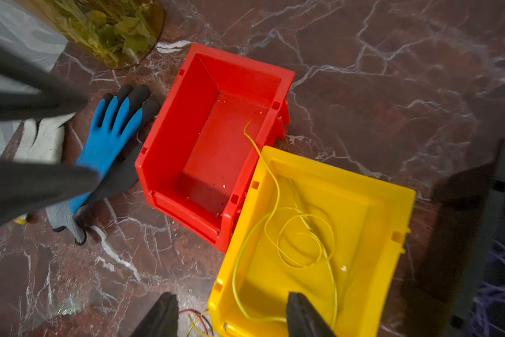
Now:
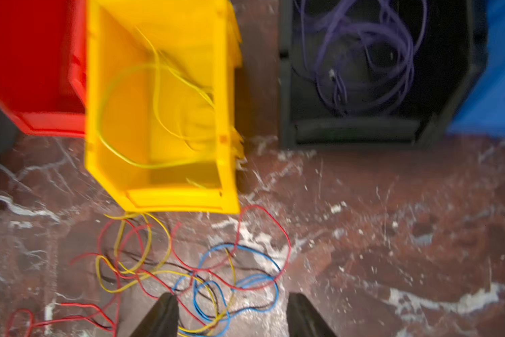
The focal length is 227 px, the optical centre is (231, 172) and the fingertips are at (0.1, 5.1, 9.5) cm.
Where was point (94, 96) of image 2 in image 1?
[237, 242]
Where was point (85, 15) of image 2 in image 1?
[255, 165]
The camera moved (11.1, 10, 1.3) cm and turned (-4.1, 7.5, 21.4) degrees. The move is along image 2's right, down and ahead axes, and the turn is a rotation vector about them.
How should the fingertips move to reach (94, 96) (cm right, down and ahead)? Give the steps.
Same point in image 1: (237, 242)
Lens distortion: small
Corrected for the turn = (237, 242) rotated by (4.1, -7.5, -21.4) degrees = (230, 223)
Parallax in x = 230 - 94 = 136 px
Pixels from centre = 230 - 231 = -1 px
Depth = (focal length × move right - pixels from centre × move ahead) / parallax = (227 × 11.1 - (-1) × 1.3) / 136 = (2519.7 - (-1.3)) / 136 = 2521 / 136 = 18.5 cm
Right of the camera ≈ -11.2 cm
Down from the camera ≈ -5.8 cm
From the fingertips = (right, down, depth) - fingertips = (-11.2, -5.8, 18.5) - (0.1, 5.1, 9.5) = (-11.3, -10.9, 9.0) cm
Is that point where the fingertips would close? no
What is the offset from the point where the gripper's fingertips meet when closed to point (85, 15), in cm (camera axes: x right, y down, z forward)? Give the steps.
Same point in image 1: (255, 165)
Lens distortion: small
Corrected for the turn = (255, 165) rotated by (4.1, -7.5, -21.4) degrees = (219, 146)
Parallax in x = 219 - 85 = 134 px
Pixels from centre = 219 - 231 = -12 px
Depth = (focal length × move right - pixels from centre × move ahead) / parallax = (227 × 11.1 - (-12) × 1.3) / 134 = (2519.7 - (-15.6)) / 134 = 2535.3 / 134 = 18.9 cm
Right of the camera ≈ -12.1 cm
Down from the camera ≈ -12.1 cm
From the fingertips = (right, down, depth) - fingertips = (-12.1, -12.1, 18.9) - (0.1, 5.1, 9.5) = (-12.2, -17.2, 9.4) cm
Is that point where the fingertips would close? no
